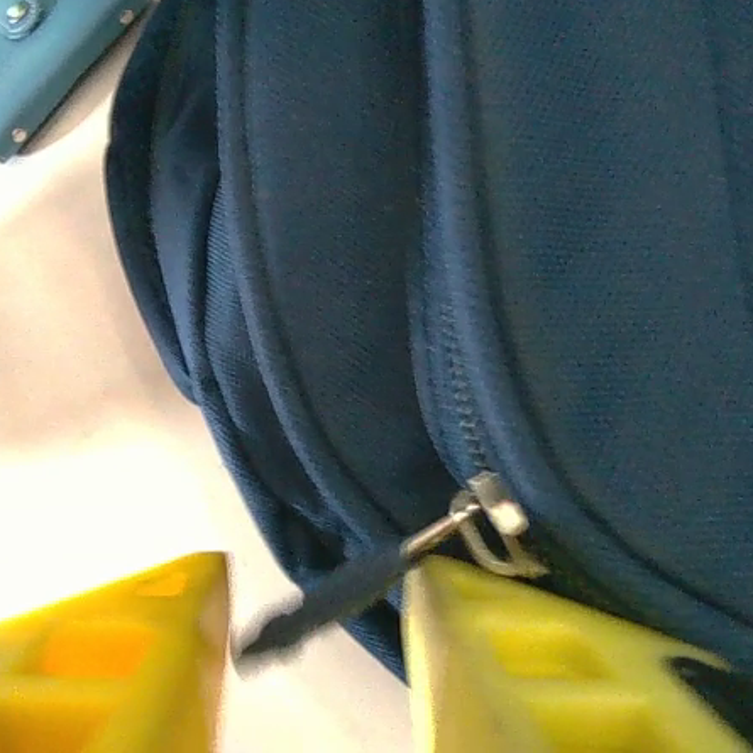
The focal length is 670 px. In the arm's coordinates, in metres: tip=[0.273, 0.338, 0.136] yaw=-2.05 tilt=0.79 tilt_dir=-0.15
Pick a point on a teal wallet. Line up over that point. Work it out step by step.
Teal wallet: pixel (51, 21)
Spot straight below the gripper: (441, 556)
Offset right in the picture: about -0.165 m
Offset up in the picture: about 0.230 m
Picture right, in the arm's axes = (cos(yaw), sin(yaw)) = (cos(-2.05), sin(-2.05)) = (-0.461, -0.887)
Picture up, in the arm's axes = (-sin(yaw), cos(yaw)) = (0.887, -0.461)
Move = offset right * picture right + offset up * picture up = -0.165 * (-0.461, -0.887) + 0.230 * (0.887, -0.461) = (0.280, 0.040) m
New position = tip + move = (0.273, 0.338) + (0.280, 0.040) = (0.553, 0.378) m
Distance to move = sqrt(0.280^2 + 0.040^2) = 0.283 m
Lined up before moving (within 0.02 m)? 0.283 >= 0.02, so no
